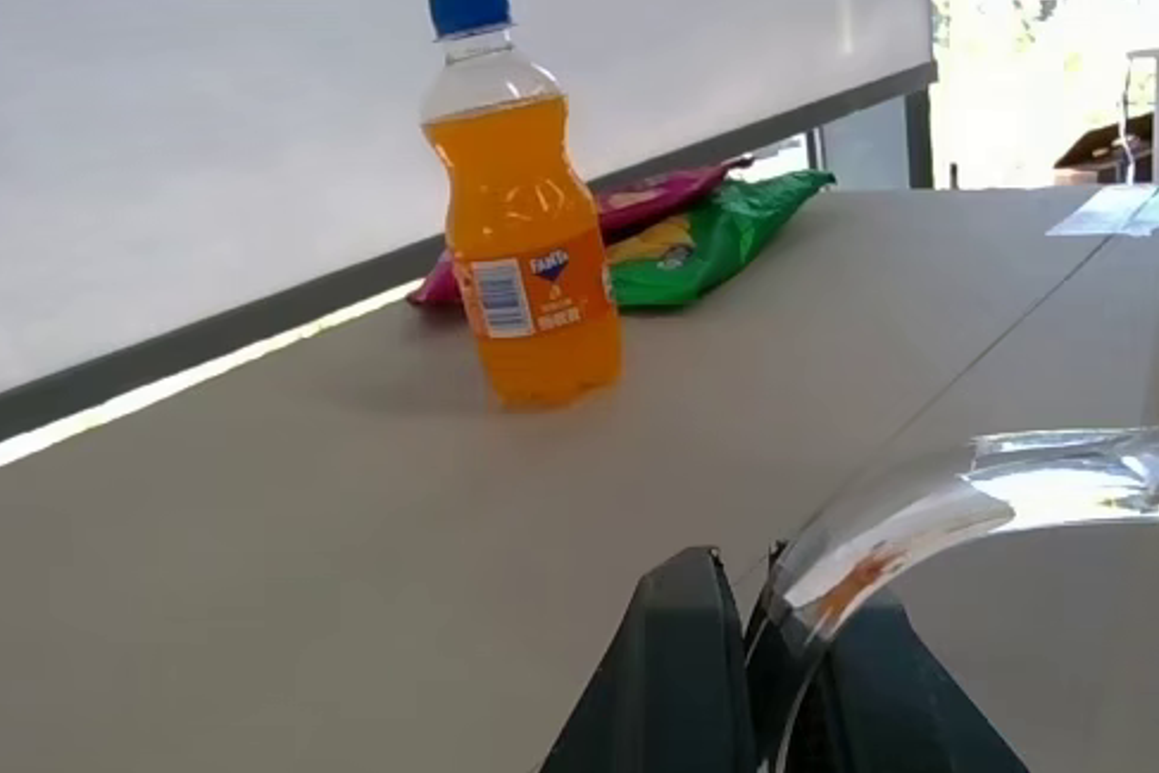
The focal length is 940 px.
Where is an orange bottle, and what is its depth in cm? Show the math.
Pixel: (520, 212)
Endpoints: (447, 206), (580, 179)
Apparent span = sqrt((580 - 447)^2 + (206 - 179)^2) = 136 px
True span: about 5.6 cm
Depth = focal length * true span / apparent span = 940 * 5.6 / 136 = 38.7 cm
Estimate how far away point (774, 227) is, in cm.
56.7
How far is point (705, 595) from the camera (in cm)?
7.8
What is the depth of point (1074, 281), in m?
0.429
